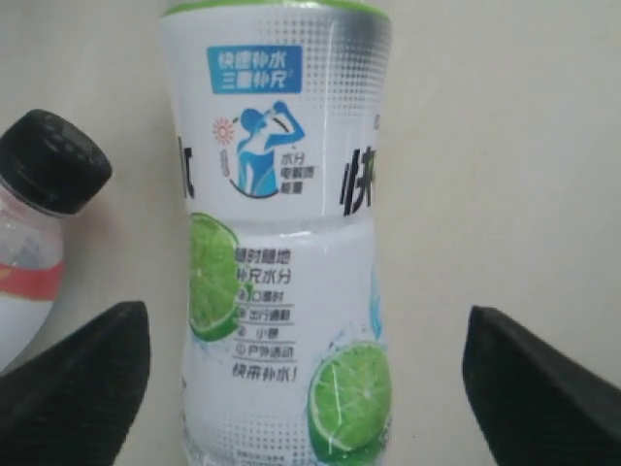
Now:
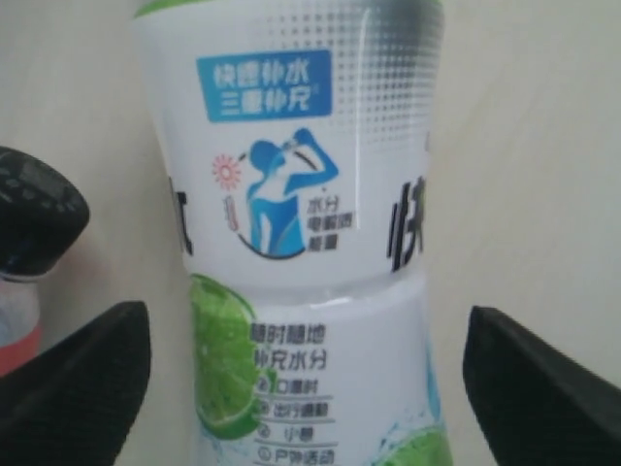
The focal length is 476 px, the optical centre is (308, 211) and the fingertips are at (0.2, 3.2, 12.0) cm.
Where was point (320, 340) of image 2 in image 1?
[287, 261]
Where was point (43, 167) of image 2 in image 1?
[77, 131]
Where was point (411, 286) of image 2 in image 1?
[360, 230]
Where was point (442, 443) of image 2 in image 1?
[381, 357]
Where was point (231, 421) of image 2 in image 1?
[216, 326]
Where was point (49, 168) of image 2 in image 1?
[82, 133]
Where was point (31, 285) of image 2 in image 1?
[59, 225]
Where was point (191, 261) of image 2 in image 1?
[192, 203]
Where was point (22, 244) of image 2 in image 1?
[60, 186]
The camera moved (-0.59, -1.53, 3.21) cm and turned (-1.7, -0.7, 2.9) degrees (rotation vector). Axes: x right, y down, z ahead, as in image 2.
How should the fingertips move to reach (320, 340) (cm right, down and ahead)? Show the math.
In image 1: (287, 261)
Lens distortion: small
Corrected for the turn = (287, 261) rotated by (1.7, 0.7, -2.9) degrees = (295, 248)
Disparity in y = 248 - 340 = -92 px
Pixels from centre = 248 - 211 = 37 px
Depth = (focal length · move down - pixels from centre · move ahead) / disparity = (476 · (-1.53) - 37 · 3.21) / (-92) = (-728.28 - 118.77) / (-92) = -847.05 / (-92) = 9.2 cm
Right of the camera = (x - centre x) · depth / focal length = (320 - 308) · 9.2 / 476 = 0.2 cm
Down from the camera = (y - centre y) · depth / focal length = (340 - 211) · 9.2 / 476 = 2.5 cm
From the fingertips = (right, down, depth) - fingertips = (0.2, 2.5, 9.2) - (0.2, 3.2, 12.0) = (0.0, -0.7, -2.8) cm
Between the fingers? maybe
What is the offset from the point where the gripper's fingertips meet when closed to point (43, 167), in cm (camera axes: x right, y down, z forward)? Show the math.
In image 1: (77, 131)
Lens distortion: small
Corrected for the turn = (77, 131) rotated by (1.7, 0.7, -2.9) degrees = (79, 129)
Disparity in y = 129 - 167 = -38 px
Pixels from centre = 129 - 211 = -82 px
Depth = (focal length · move down - pixels from centre · move ahead) / disparity = (476 · (-1.53) - (-82) · 3.21) / (-38) = (-728.28 - (-263.22)) / (-38) = -465.06 / (-38) = 12.2 cm
Right of the camera = (x - centre x) · depth / focal length = (43 - 308) · 12.2 / 476 = -6.8 cm
Down from the camera = (y - centre y) · depth / focal length = (167 - 211) · 12.2 / 476 = -1.1 cm
From the fingertips = (right, down, depth) - fingertips = (-6.8, -1.1, 12.2) - (0.2, 3.2, 12.0) = (-7.0, -4.3, 0.2) cm
Between the fingers? no
